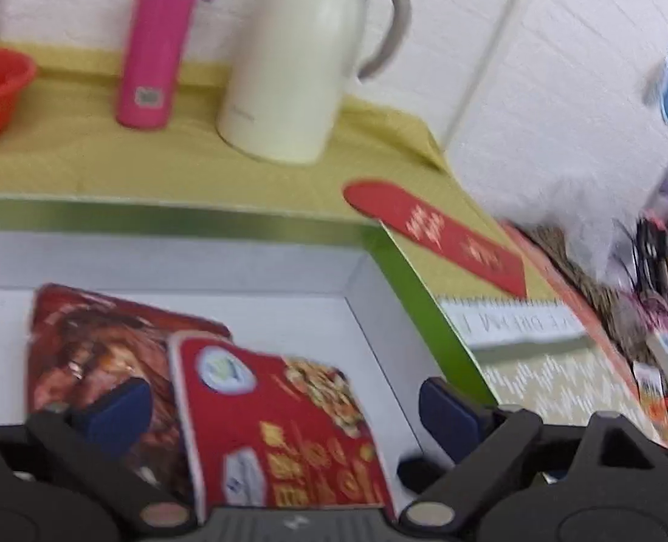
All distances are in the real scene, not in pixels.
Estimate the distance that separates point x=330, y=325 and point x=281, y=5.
From point x=330, y=325 to point x=281, y=5 it is 323 mm.
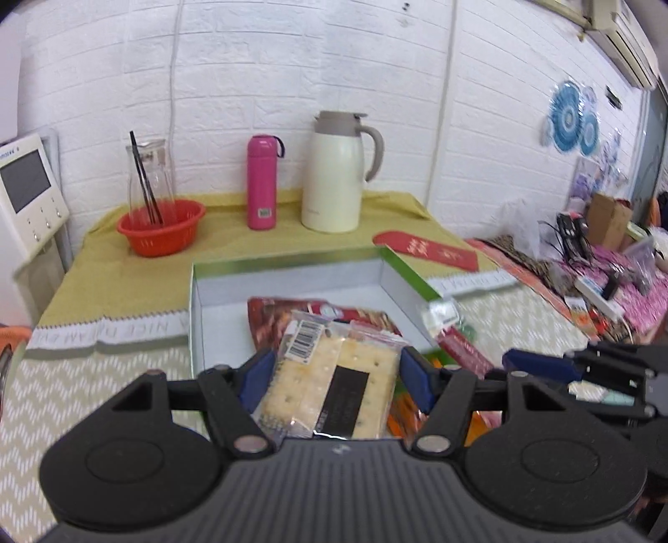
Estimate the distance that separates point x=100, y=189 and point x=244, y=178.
From point x=100, y=189 to point x=244, y=178 it is 347 mm.
